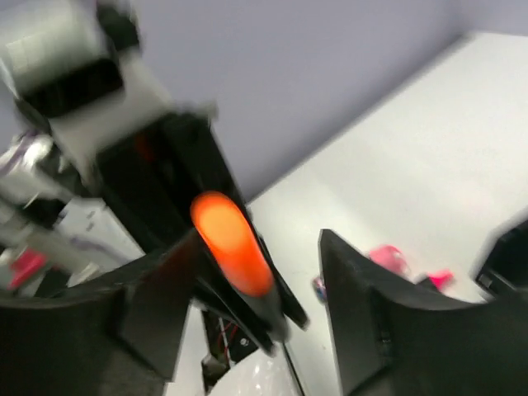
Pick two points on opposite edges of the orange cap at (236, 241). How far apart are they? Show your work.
Physical size ≈ 1.6 cm
Endpoints: (213, 256), (252, 232)
Size in pixels = √((252 − 213)² + (256 − 232)²) = 46 px
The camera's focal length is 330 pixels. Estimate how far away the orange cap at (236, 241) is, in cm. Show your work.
Depth = focal length × physical size / size in pixels = 330 × 1.6 / 46 = 11.5 cm
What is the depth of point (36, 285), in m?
1.677
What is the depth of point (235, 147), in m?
0.747
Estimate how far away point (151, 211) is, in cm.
16.0
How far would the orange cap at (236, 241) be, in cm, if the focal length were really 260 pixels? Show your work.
Depth = focal length × physical size / size in pixels = 260 × 1.6 / 46 = 9.0 cm
